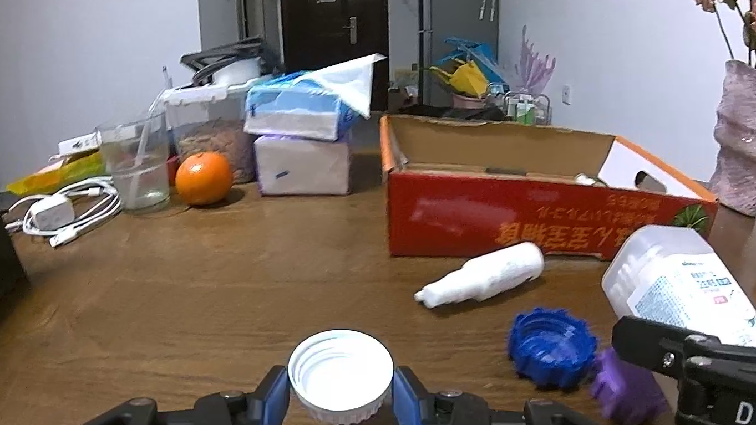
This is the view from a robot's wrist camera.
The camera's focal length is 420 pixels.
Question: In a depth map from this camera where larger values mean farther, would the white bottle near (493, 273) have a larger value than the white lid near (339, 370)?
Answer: yes

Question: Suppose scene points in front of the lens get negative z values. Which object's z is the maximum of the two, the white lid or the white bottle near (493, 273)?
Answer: the white lid

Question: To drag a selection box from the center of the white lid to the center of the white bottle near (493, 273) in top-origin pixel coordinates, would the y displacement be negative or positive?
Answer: negative

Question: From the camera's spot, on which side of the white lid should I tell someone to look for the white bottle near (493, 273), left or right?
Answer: right

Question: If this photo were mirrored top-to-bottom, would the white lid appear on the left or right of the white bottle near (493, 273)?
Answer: left

